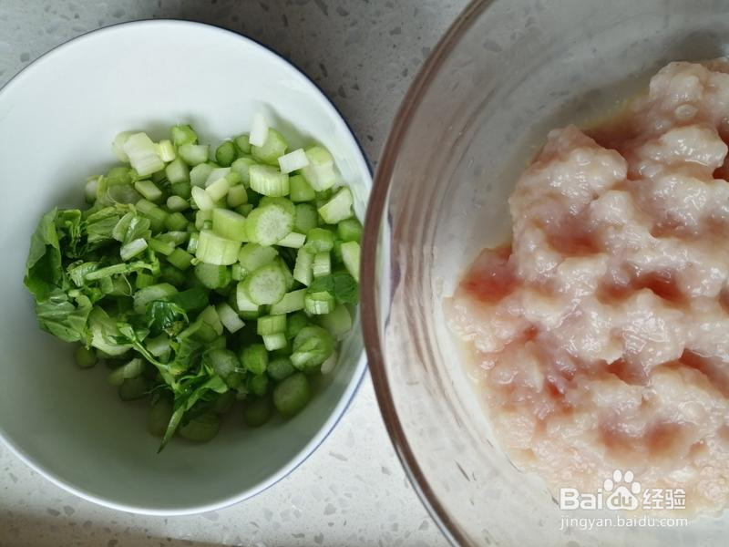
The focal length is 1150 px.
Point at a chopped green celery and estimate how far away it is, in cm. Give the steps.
Position in the image: (271, 221)
Opposite edges: (250, 240), (292, 203)
Size in pixels = √((292 - 250)² + (240 - 203)²) = 56 px
True size ≈ 1.6 cm
Depth = focal length × true size / size in pixels = 1150 × 1.6 / 56 = 32.9 cm
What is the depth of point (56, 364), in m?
0.352
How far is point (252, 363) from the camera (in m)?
0.339
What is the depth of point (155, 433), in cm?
34.7
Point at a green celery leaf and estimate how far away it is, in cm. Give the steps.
Position in the image: (44, 259)
Opposite edges: (40, 300), (48, 211)
Size in pixels = √((48 - 40)² + (300 - 211)²) = 89 px
True size ≈ 2.6 cm
Depth = focal length × true size / size in pixels = 1150 × 2.6 / 89 = 33.6 cm
